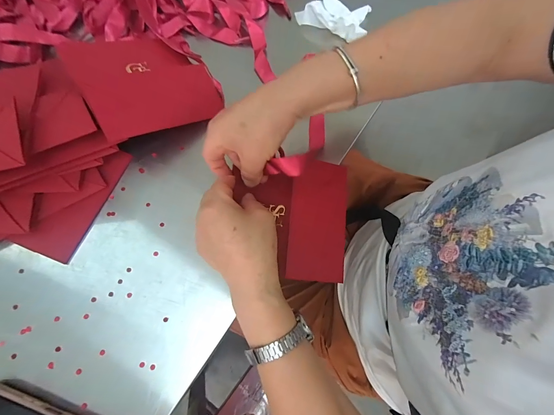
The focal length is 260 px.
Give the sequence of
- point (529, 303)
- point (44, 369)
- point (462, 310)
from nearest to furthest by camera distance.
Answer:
1. point (529, 303)
2. point (462, 310)
3. point (44, 369)

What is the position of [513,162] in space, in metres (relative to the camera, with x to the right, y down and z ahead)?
(0.188, -0.036, 0.205)

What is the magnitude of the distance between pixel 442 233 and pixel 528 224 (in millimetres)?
77

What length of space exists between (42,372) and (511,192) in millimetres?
445

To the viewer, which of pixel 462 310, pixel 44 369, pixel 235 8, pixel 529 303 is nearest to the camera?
pixel 529 303

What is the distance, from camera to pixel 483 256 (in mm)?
209

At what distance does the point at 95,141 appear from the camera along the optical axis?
28.2 centimetres

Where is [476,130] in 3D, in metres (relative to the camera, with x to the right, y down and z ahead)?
(0.884, -0.340, 1.146)

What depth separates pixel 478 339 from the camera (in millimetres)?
179

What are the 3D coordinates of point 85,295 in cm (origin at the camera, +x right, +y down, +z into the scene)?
(-20.3, 9.4, 28.6)

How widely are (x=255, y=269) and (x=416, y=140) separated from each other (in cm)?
130.9

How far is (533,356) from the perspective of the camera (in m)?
0.148

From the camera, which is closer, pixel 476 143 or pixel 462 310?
pixel 462 310

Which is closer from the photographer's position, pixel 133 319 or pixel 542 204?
pixel 542 204

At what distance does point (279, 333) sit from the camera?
21.0cm

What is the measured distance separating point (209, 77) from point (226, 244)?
0.230m

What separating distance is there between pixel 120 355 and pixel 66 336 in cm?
6.0

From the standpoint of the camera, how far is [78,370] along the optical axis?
266 millimetres

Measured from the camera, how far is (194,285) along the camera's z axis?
290mm

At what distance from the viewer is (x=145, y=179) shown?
323mm

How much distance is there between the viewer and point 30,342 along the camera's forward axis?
27.3 cm

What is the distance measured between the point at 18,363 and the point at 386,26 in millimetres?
471

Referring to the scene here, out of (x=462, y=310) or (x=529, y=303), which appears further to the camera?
(x=462, y=310)
